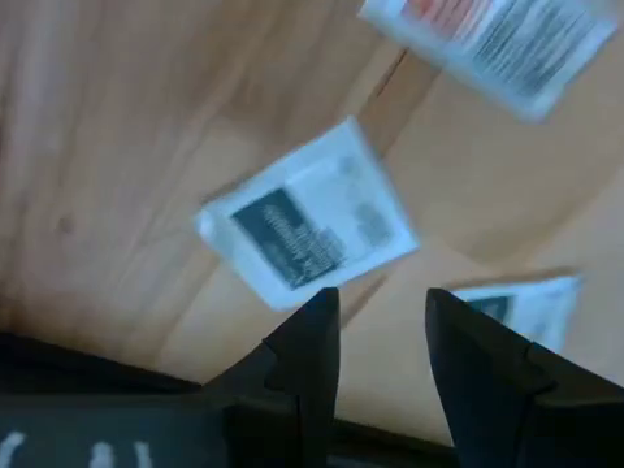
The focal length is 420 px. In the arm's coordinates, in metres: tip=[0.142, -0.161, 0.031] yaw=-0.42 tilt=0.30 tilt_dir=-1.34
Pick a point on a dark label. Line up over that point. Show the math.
Dark label: pixel (299, 248)
Where the gripper would land: (361, 239)
Offset right in the picture ≈ -0.020 m
Offset up in the picture ≈ -0.001 m
Picture right, in the arm's axes = (cos(yaw), sin(yaw)) = (cos(-0.42), sin(-0.42)) = (0.913, -0.408)
Picture up, in the arm's axes = (-sin(yaw), cos(yaw)) = (0.408, 0.913)
Move = offset right × picture right + offset up × picture up = -0.020 × (0.913, -0.408) + (-0.001) × (0.408, 0.913) = (-0.019, 0.007) m
Target = tip + move = (0.142, -0.161) + (-0.019, 0.007) = (0.123, -0.154) m
Distance to move = √((-0.019)² + 0.007²) = 0.02025 m
Lined up before the move (within 0.02 m)? 0.02025 ≥ 0.02, so no
